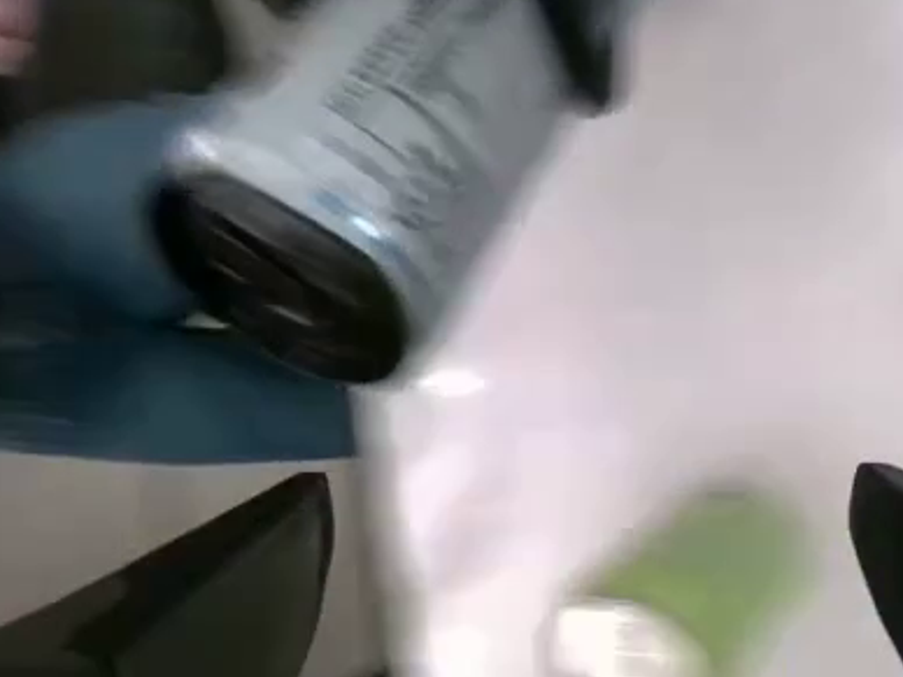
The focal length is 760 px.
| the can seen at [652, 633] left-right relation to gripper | right |
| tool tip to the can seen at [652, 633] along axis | 5 inches |
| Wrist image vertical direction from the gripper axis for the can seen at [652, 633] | down |
